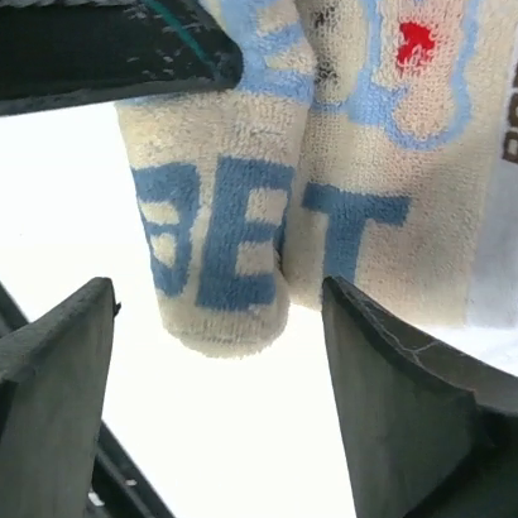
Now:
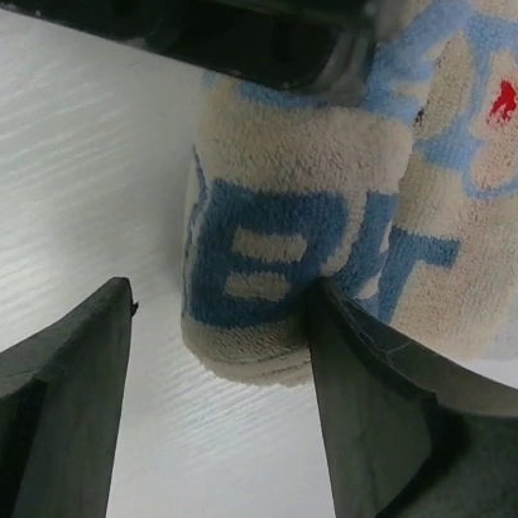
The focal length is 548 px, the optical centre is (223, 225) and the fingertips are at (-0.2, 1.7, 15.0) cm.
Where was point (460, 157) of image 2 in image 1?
[375, 111]
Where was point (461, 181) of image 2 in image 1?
[387, 134]
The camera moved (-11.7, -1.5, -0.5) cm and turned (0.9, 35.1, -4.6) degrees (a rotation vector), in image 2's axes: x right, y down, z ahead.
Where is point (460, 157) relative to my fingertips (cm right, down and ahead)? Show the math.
Match in image 1: (375, 111)
Lens distortion: small
Corrected for the turn = (375, 111) rotated by (-0.9, -35.1, 4.6) degrees = (37, 117)
Disparity in x = 37 - 460 = -423 px
Pixels from centre = 37 - 223 = -186 px
Depth = (focal length · move right - pixels from centre · move ahead) / disparity = (548 · (-11.7) - (-186) · (-0.5)) / (-423) = (-6411.6 - 93) / (-423) = -6504.6 / (-423) = 15.4 cm
Right of the camera = (x - centre x) · depth / focal length = (460 - 223) · 15.4 / 548 = 6.7 cm
Down from the camera = (y - centre y) · depth / focal length = (157 - 225) · 15.4 / 548 = -1.9 cm
Offset = (right, down, depth) - fingertips = (6.7, -1.9, 15.4) - (-0.2, 1.7, 15.0) = (6.9, -3.6, 0.4) cm
Between the fingers? no
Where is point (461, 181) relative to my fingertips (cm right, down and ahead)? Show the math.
Match in image 1: (387, 134)
Lens distortion: small
Corrected for the turn = (387, 134) rotated by (-0.9, -35.1, 4.6) degrees = (47, 142)
Disparity in x = 47 - 461 = -414 px
Pixels from centre = 47 - 223 = -176 px
Depth = (focal length · move right - pixels from centre · move ahead) / disparity = (548 · (-11.7) - (-176) · (-0.5)) / (-414) = (-6411.6 - 88) / (-414) = -6499.6 / (-414) = 15.7 cm
Right of the camera = (x - centre x) · depth / focal length = (461 - 223) · 15.7 / 548 = 6.8 cm
Down from the camera = (y - centre y) · depth / focal length = (181 - 225) · 15.7 / 548 = -1.3 cm
Offset = (right, down, depth) - fingertips = (6.8, -1.3, 15.7) - (-0.2, 1.7, 15.0) = (7.0, -3.0, 0.7) cm
Between the fingers? no
